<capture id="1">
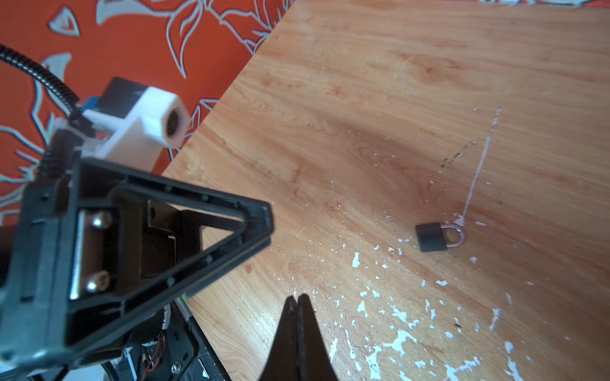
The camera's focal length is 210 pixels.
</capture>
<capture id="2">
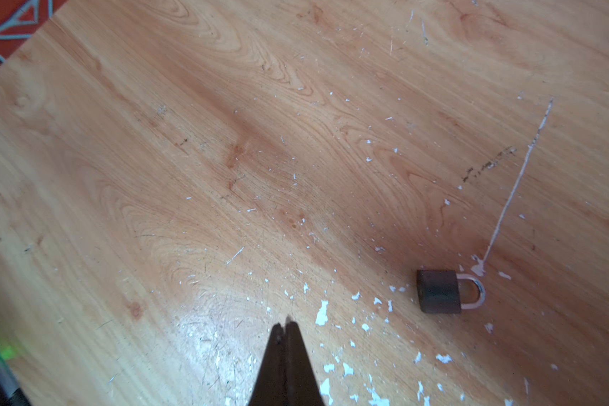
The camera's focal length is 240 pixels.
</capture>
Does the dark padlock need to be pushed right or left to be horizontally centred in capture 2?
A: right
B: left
B
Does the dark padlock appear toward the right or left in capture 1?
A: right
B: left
A
